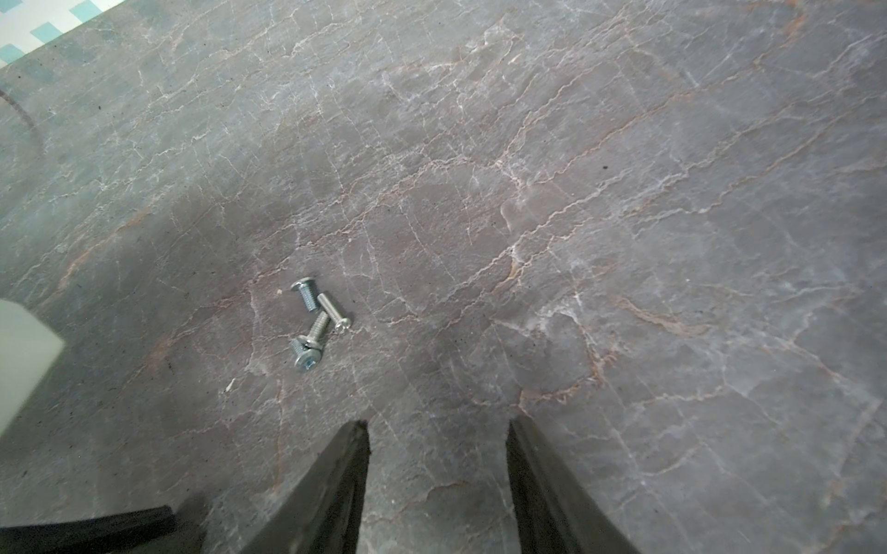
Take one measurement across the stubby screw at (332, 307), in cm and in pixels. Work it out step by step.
True span ≈ 2.2 cm
Endpoints: (323, 292), (345, 330)
Span in pixels = √((345 − 323)² + (330 − 292)²) = 44 px
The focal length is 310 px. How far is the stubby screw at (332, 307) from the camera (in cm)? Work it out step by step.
Distance from the camera = focal length × true span ÷ span in pixels = 310 × 2.2 ÷ 44 = 15.5 cm
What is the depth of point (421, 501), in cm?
11.8
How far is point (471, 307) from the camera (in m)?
0.14
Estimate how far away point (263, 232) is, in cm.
18.0
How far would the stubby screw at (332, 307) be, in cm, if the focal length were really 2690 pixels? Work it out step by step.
Distance from the camera = focal length × true span ÷ span in pixels = 2690 × 2.2 ÷ 44 = 134.5 cm
